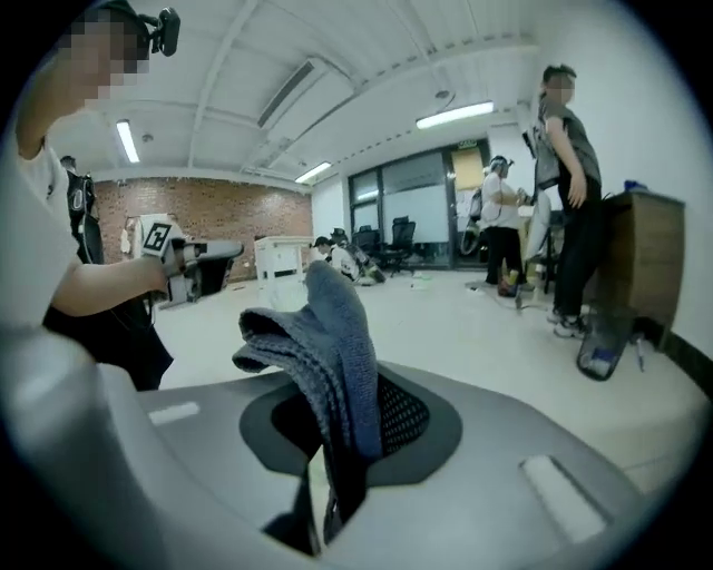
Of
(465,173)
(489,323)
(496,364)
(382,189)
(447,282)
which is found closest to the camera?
(496,364)

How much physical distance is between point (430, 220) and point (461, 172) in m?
1.20

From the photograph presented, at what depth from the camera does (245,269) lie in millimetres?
3652

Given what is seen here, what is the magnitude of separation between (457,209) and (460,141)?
4.795 feet

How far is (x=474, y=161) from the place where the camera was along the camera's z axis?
2.48 meters

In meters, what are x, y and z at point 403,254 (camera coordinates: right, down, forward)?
(0.770, -0.409, 2.720)

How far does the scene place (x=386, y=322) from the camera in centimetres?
106.9

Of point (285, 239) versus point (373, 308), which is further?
point (285, 239)

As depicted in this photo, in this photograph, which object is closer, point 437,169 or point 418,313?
point 418,313

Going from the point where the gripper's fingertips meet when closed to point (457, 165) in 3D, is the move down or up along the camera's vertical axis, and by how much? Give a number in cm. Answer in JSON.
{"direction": "up", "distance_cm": 233.4}

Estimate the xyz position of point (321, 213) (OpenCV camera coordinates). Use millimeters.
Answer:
(-1095, -2003, 4864)

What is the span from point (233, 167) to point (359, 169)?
125.39 inches

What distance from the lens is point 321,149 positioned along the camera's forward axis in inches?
126.67

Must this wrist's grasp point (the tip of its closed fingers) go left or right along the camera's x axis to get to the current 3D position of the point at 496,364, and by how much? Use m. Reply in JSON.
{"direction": "right", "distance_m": 0.570}

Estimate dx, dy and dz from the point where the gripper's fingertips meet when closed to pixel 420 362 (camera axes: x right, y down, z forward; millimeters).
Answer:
(271, 297, 532)

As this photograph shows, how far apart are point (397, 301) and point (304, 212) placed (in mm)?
4554

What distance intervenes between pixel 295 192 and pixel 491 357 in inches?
219.38

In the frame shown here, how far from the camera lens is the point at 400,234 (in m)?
3.12

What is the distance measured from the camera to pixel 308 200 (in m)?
4.97

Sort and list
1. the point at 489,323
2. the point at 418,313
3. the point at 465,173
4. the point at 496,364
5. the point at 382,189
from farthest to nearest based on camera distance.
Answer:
the point at 382,189 → the point at 465,173 → the point at 418,313 → the point at 489,323 → the point at 496,364

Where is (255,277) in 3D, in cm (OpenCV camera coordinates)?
(-255.7, -2.9, 385.6)

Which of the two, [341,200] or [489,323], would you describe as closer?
[489,323]

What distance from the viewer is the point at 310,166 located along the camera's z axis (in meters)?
3.84

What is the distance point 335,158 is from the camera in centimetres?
367.9

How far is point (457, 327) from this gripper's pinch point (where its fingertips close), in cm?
100.8

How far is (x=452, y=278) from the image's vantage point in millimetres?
2357

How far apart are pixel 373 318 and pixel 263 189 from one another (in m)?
4.58
